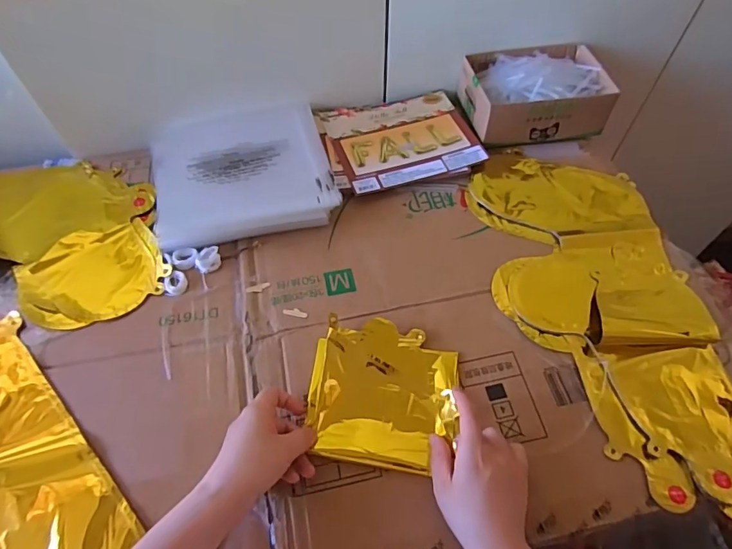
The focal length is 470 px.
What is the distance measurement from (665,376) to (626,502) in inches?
5.32

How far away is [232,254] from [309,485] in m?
0.28

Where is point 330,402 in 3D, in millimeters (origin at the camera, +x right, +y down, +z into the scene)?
(-34, 123, 454)

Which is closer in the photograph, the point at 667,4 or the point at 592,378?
the point at 592,378

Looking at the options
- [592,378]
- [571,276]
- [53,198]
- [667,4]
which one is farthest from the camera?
[667,4]

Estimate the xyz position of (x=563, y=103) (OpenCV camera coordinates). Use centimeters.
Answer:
(26.3, -22.8, 62.7)

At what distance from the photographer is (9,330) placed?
51.0cm

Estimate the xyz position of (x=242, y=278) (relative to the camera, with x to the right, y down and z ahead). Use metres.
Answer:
(-0.144, 0.005, 0.551)

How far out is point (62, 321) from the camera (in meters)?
0.52

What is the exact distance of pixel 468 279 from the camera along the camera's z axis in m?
0.55

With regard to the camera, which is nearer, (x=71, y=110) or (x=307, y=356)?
(x=307, y=356)

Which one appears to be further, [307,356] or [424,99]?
[424,99]

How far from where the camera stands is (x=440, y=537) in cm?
41.0

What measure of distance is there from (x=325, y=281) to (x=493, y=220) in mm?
229

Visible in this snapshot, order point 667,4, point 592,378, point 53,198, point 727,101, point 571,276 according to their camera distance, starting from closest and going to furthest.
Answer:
point 592,378 < point 571,276 < point 53,198 < point 667,4 < point 727,101

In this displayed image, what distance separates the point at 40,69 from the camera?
566mm

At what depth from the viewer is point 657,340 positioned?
1.626 ft

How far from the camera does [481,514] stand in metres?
0.38

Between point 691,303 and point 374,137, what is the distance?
0.44 meters

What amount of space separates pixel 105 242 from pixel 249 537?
377 mm

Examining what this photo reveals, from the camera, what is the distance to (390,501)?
426 mm

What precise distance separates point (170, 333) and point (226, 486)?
0.21m

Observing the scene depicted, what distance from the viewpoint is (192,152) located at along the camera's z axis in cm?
63.5
